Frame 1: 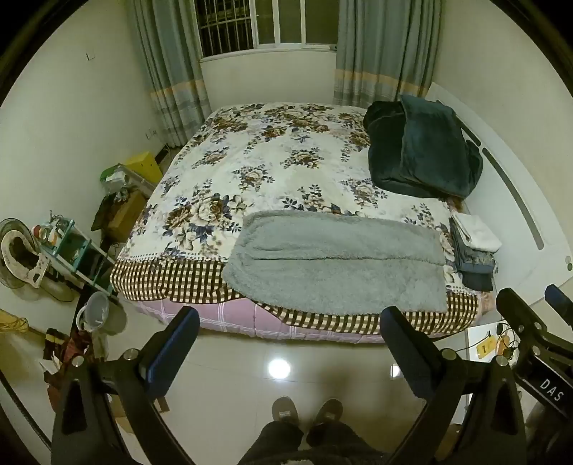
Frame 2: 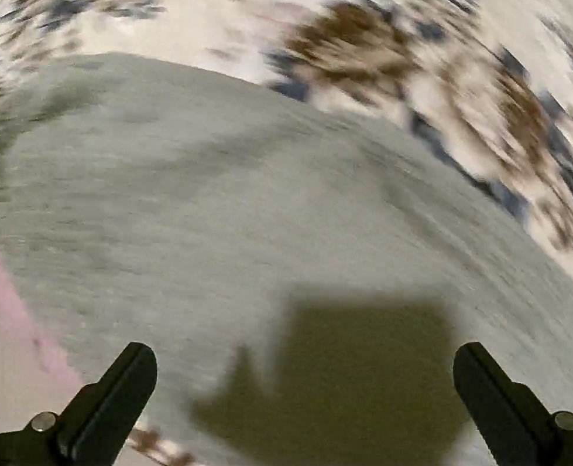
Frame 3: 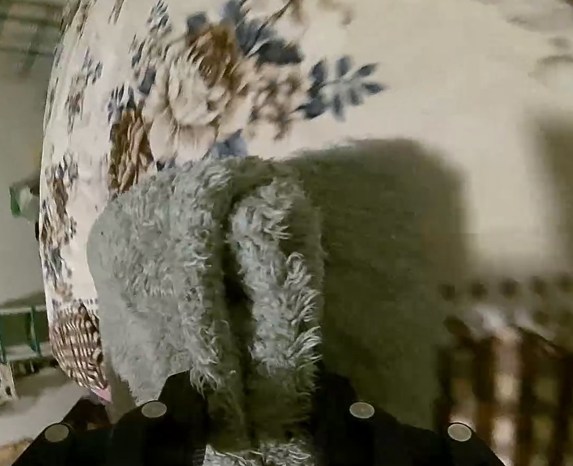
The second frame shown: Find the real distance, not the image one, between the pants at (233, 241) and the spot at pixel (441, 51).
roughly 29.1 cm
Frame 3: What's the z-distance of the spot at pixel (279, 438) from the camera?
roughly 7.8 cm
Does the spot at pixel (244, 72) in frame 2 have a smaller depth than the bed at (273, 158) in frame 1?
yes
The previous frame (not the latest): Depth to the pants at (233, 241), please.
roughly 21.9 cm
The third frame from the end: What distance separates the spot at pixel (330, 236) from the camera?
roughly 81.5 cm
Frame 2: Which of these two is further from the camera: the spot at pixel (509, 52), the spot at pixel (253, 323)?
the spot at pixel (509, 52)
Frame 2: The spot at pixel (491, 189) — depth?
roughly 26.0 cm
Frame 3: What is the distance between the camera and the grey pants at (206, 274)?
roughly 8.3 cm
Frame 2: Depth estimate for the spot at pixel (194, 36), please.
roughly 31.3 cm
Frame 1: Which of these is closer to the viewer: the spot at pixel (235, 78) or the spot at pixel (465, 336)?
the spot at pixel (465, 336)
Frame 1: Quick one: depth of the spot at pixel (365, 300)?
roughly 67.5 cm
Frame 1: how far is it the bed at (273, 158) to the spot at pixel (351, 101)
roughly 109.5 cm
